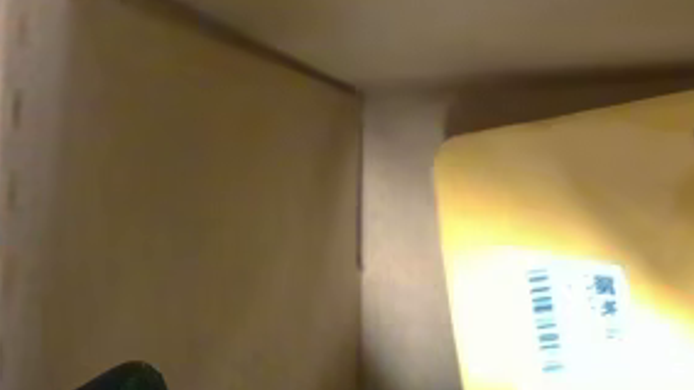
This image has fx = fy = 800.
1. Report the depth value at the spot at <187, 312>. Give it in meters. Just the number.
0.134
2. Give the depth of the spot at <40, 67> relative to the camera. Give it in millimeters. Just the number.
110
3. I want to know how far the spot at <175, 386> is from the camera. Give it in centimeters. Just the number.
13.1
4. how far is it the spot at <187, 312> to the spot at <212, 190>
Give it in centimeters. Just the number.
2.1
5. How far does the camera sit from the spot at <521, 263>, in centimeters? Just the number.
16.3
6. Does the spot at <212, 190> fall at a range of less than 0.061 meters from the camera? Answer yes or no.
no
